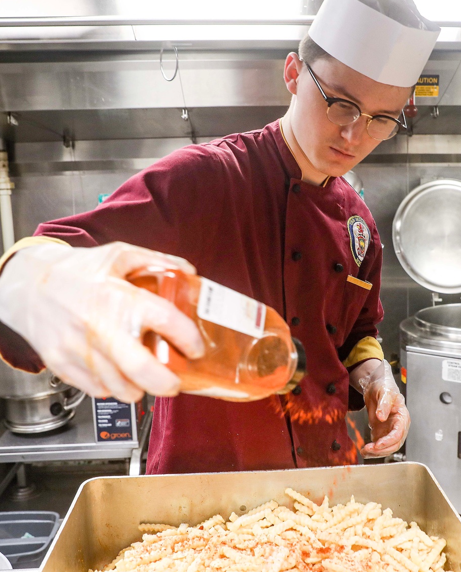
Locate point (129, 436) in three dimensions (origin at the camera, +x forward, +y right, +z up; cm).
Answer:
(278, -60, -90)

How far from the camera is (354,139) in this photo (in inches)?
48.5

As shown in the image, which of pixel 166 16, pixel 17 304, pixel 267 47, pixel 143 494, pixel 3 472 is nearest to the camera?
pixel 17 304

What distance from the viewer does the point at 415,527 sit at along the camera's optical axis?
1239mm

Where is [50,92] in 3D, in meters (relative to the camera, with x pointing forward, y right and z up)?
(2.60, -0.99, 1.06)

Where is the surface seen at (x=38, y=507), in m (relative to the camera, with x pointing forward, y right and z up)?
(3.15, -1.30, -1.50)

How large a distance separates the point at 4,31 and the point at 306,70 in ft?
5.72

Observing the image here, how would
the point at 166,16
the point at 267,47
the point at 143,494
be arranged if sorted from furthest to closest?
the point at 267,47 > the point at 166,16 > the point at 143,494

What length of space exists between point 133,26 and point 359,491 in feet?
6.68

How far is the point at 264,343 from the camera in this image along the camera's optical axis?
2.26ft

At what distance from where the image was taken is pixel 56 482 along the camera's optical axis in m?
3.44

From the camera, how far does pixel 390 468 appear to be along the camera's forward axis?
4.24 feet

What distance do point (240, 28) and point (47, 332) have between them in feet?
7.31

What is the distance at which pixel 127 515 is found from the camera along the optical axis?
4.09ft

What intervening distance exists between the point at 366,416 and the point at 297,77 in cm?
257

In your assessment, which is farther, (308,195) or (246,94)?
(246,94)

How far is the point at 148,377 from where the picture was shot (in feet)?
1.76

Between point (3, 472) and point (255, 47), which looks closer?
point (255, 47)

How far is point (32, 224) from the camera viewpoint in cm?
343

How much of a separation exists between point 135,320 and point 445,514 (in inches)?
41.9

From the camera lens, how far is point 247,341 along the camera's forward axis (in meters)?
0.67

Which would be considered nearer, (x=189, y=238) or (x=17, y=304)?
(x=17, y=304)

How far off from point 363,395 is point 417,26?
112 centimetres
